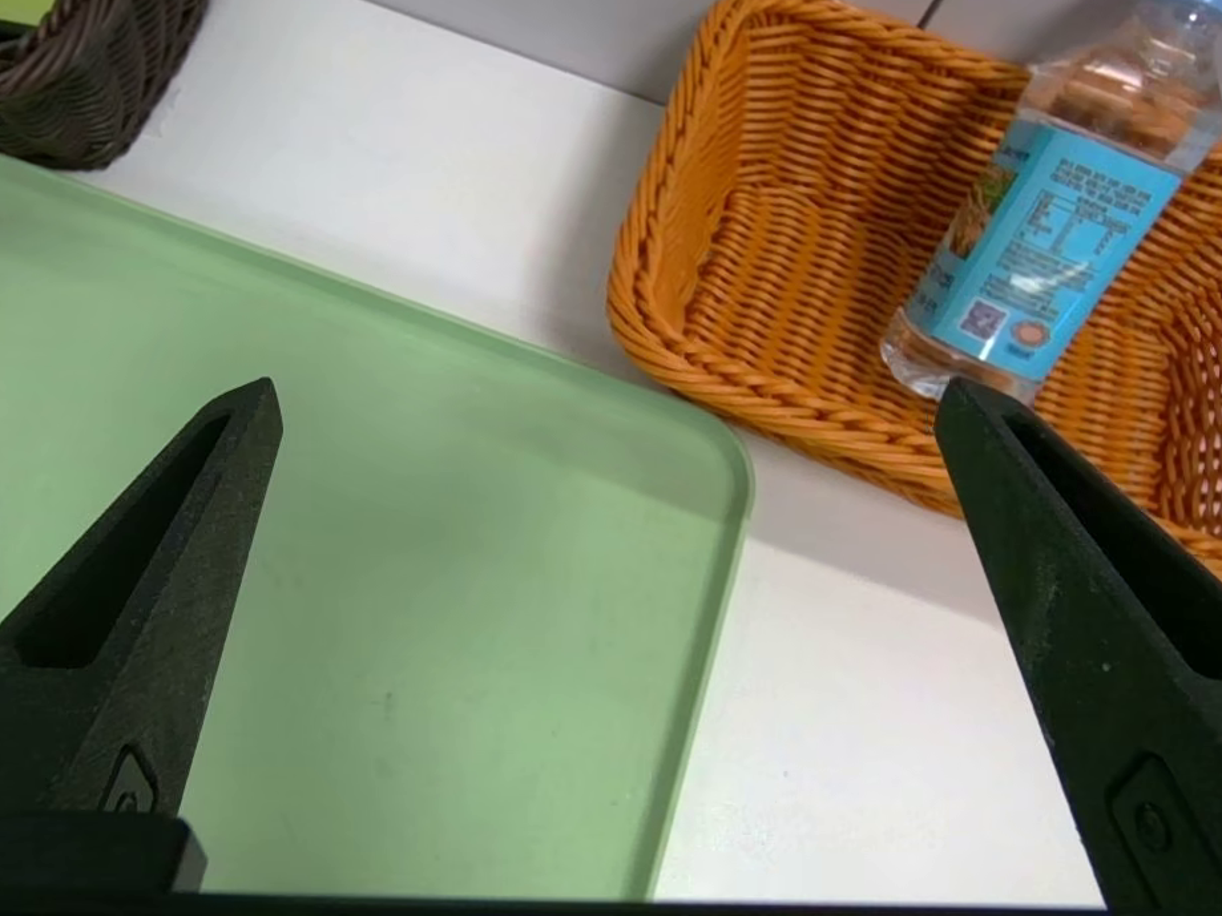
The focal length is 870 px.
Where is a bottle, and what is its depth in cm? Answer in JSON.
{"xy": [1117, 122], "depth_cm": 29.4}
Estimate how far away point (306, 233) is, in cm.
39.0
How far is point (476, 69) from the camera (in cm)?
43.8
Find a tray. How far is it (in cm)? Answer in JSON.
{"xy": [450, 721], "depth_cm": 31.6}
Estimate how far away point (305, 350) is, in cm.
36.6
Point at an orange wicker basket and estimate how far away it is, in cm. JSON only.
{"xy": [834, 113], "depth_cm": 38.7}
